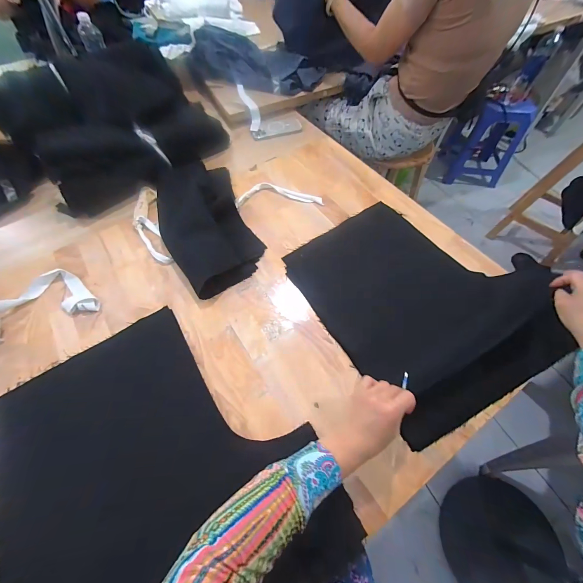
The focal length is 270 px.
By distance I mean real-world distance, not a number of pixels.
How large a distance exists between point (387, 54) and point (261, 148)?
0.456 m

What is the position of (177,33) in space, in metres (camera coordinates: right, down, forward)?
(-0.402, -0.909, 0.957)

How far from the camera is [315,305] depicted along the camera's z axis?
56.0 centimetres

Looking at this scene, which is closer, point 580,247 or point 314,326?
point 314,326

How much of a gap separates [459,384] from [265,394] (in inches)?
12.86

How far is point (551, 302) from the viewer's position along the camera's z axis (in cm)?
46.6

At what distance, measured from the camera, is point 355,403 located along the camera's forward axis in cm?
38.3

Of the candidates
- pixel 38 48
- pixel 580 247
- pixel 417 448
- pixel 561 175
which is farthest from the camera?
pixel 580 247

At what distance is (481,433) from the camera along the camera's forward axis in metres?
1.048

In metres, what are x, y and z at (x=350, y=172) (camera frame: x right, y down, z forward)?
(0.164, -0.330, 0.755)

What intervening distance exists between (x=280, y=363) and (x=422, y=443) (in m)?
0.259

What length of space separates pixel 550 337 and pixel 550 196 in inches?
54.05

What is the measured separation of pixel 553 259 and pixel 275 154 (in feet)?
5.387

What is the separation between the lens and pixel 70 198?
0.655 meters

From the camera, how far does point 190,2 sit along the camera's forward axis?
42.23 inches

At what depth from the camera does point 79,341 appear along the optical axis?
0.522 m

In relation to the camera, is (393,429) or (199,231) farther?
(199,231)

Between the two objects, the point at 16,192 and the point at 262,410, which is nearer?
the point at 262,410

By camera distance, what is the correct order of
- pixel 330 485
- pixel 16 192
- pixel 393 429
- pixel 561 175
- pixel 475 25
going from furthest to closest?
pixel 561 175, pixel 16 192, pixel 475 25, pixel 393 429, pixel 330 485

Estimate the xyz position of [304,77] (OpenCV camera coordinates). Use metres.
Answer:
(0.047, -0.748, 0.948)

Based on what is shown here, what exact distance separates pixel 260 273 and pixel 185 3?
4.067ft

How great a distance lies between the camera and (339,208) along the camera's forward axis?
0.694m

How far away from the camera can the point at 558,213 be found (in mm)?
1364
